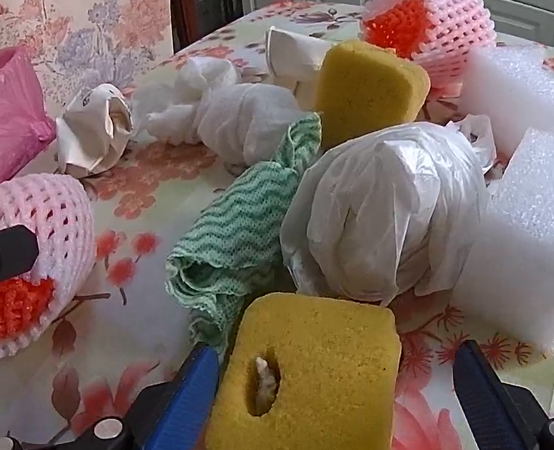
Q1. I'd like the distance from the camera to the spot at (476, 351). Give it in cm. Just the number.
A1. 9.5

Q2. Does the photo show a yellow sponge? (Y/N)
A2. Y

